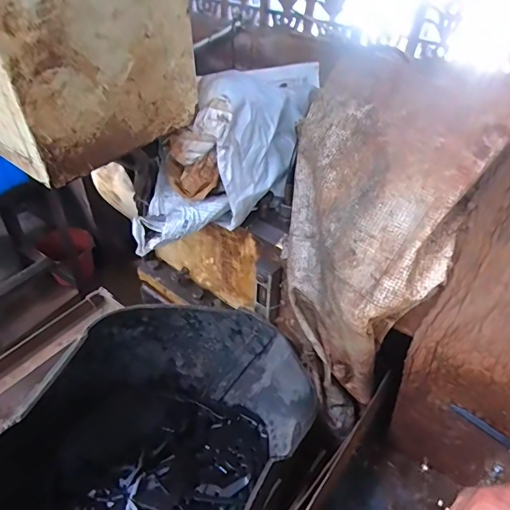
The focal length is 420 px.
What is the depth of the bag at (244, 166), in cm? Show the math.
Opposite edges: (316, 63), (137, 254)
Actual size ~ 35.2 cm
Apparent size = sqrt((316 - 137)**2 + (254 - 63)**2) = 262 px
Distance from the camera = focal length * actual size / apparent size = 420 * 35.2 / 262 = 56.4 cm
